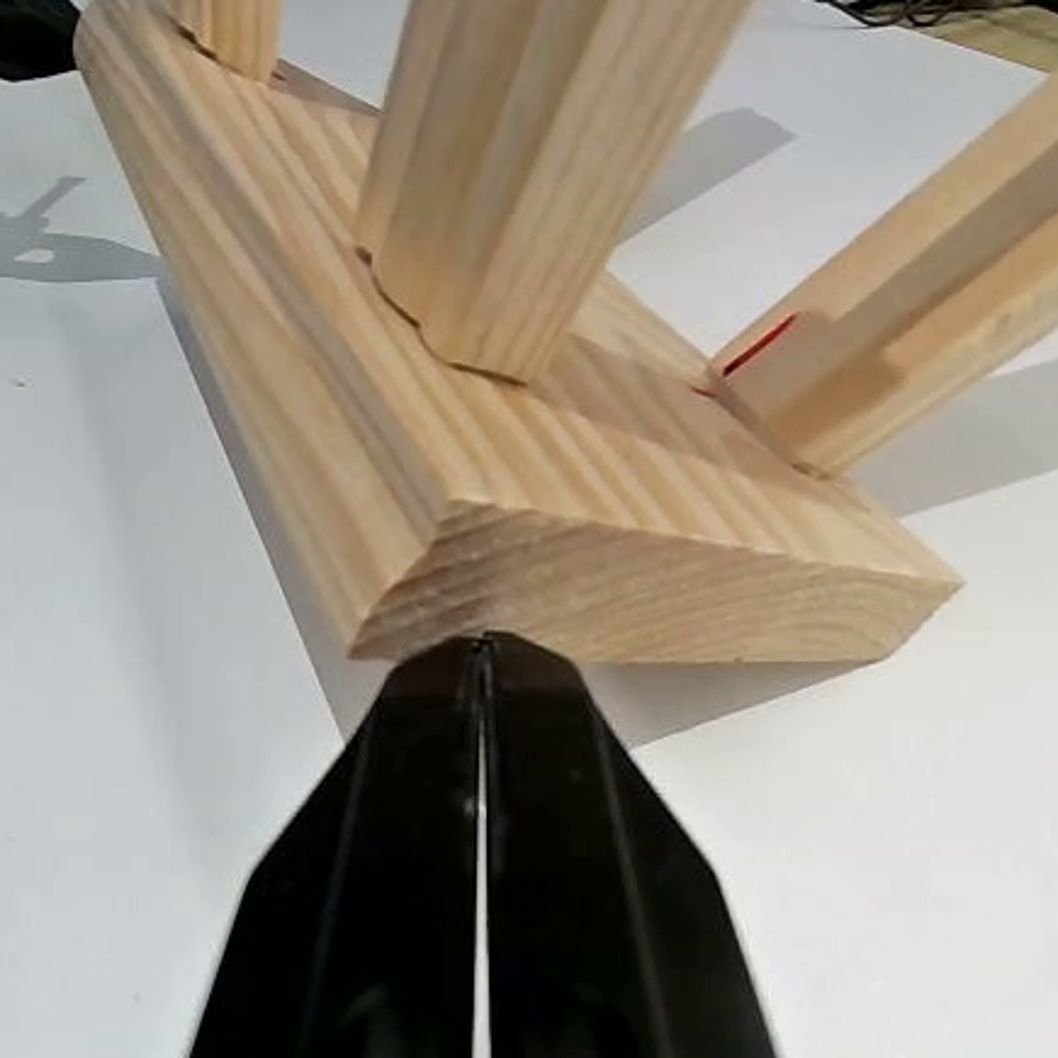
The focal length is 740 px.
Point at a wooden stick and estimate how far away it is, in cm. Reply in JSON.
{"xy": [229, 18], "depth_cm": 18.3}
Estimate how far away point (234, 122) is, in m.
0.16
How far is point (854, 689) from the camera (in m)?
0.18
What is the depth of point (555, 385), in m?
0.12
